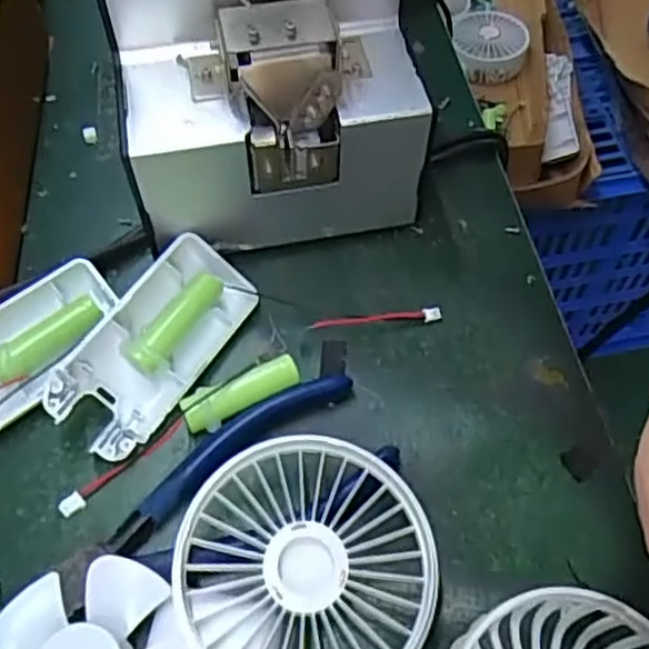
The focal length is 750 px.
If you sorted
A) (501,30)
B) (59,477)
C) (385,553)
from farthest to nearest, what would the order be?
(501,30)
(59,477)
(385,553)

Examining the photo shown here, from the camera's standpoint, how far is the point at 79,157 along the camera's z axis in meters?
0.379

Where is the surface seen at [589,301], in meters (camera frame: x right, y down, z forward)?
(0.357, -0.032, 1.006)

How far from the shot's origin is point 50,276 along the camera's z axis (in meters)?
0.320

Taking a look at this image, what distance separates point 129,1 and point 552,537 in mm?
261

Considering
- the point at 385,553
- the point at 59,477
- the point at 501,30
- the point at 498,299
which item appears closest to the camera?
the point at 385,553

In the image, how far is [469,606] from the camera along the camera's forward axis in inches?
10.85

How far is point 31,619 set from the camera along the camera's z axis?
0.849ft

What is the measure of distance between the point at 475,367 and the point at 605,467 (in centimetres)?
6.4

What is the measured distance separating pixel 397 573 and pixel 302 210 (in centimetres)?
15.3

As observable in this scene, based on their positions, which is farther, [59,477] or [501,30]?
[501,30]

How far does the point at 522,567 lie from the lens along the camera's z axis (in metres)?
0.283

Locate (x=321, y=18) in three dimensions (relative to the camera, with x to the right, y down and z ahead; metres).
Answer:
(-0.001, -0.120, 0.282)

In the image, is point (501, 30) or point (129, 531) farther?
point (501, 30)

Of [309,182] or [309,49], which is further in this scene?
[309,182]

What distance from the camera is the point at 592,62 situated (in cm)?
89.7

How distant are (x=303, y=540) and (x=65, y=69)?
295mm

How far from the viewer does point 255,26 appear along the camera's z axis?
0.917ft

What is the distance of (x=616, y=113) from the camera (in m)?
0.838

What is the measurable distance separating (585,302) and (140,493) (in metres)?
0.836

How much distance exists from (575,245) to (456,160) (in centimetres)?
55.7

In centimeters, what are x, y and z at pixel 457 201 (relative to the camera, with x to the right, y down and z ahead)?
(6.6, -6.2, 36.8)

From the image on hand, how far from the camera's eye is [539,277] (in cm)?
34.7
